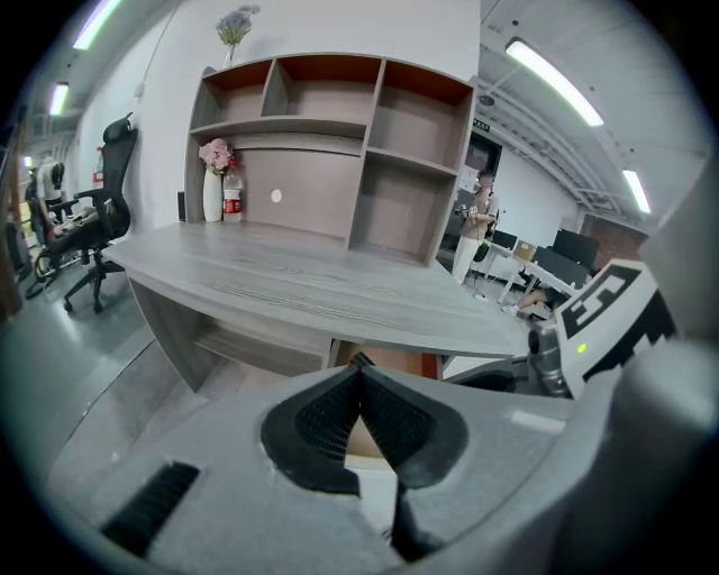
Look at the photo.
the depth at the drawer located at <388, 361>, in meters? approx. 0.307 m
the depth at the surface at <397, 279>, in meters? approx. 0.359 m
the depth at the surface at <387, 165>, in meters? approx. 0.455 m
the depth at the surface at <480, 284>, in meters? approx. 2.669 m
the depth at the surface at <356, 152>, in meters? approx. 0.445 m
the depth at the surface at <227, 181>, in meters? approx. 0.459 m
